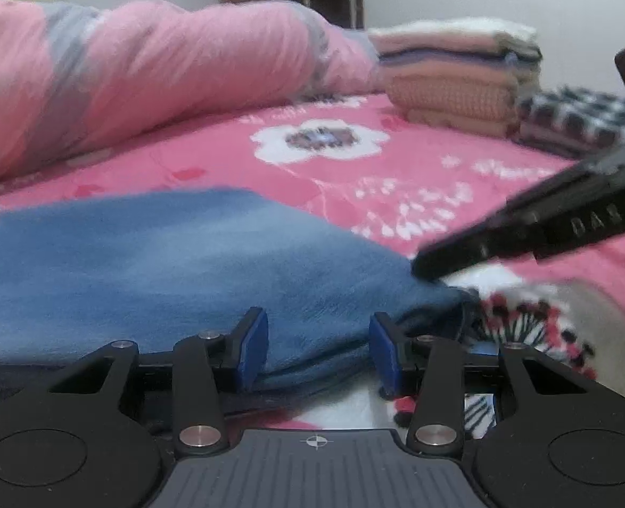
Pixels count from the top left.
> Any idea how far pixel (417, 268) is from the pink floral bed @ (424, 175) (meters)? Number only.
0.278
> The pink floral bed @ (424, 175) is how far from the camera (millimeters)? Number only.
453
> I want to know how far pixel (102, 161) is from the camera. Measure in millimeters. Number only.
607
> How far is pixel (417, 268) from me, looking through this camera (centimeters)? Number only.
20.4
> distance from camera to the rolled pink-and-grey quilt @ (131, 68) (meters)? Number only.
0.579
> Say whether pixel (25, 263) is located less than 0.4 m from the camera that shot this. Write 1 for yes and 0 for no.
1
